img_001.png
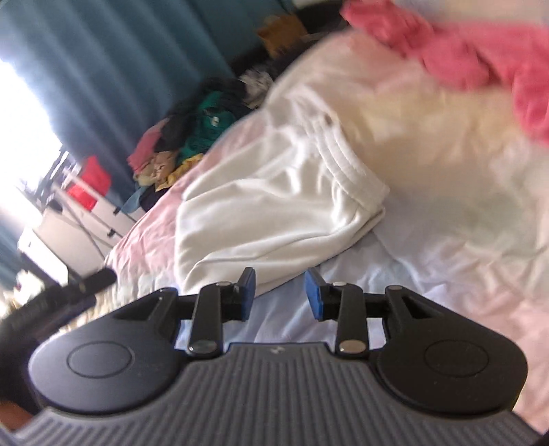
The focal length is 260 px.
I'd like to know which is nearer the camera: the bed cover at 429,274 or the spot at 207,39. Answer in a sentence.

When the bed cover at 429,274 and the spot at 207,39 are compared by distance to the camera, the closer is the bed cover at 429,274.

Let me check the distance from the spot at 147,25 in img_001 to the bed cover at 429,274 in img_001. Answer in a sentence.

Measured in 3D, the distance from the spot at 147,25 in img_001 to the bed cover at 429,274 in img_001 is 175.3cm.

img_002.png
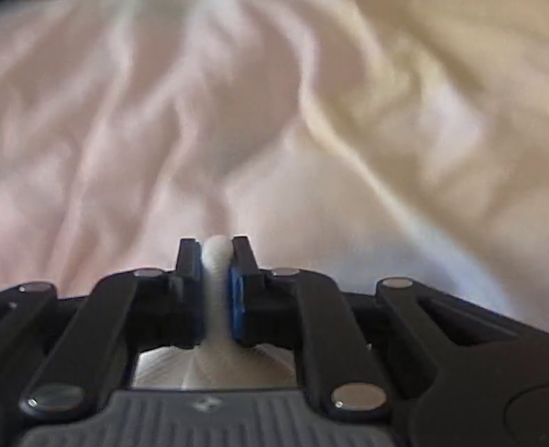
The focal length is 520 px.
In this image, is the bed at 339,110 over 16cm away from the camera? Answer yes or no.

yes

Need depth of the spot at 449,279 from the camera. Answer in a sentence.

The distance from the camera to the spot at 449,279 is 17.9cm.

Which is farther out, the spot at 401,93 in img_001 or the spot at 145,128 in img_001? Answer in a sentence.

Of the spot at 401,93 in img_001 and the spot at 145,128 in img_001, the one sitting further away is the spot at 145,128 in img_001.

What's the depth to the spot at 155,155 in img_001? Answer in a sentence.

The camera's distance to the spot at 155,155 in img_001 comes out to 126.2cm.

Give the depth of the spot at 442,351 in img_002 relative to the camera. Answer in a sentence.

Along the camera's viewing axis, the spot at 442,351 in img_002 is 7.1cm out.

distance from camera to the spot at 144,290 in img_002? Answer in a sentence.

The camera is separated from the spot at 144,290 in img_002 by 9.5cm.

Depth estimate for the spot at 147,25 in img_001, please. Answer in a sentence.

The z-distance from the camera to the spot at 147,25 in img_001 is 106.6cm.

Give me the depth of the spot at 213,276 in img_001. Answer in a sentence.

Looking through the camera, the spot at 213,276 in img_001 is about 32.3cm away.

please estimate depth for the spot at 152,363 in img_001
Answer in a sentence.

By my estimate, the spot at 152,363 in img_001 is 4.7cm from the camera.

